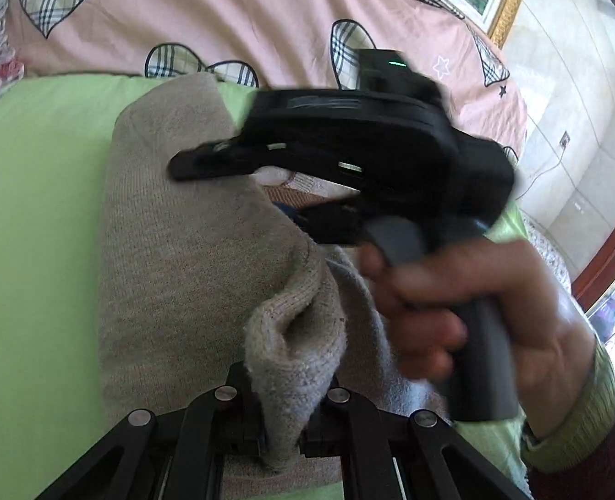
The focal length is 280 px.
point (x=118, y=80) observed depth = 35.3 cm
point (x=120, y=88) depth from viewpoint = 34.2 cm
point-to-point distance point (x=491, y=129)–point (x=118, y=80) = 100.5 cm
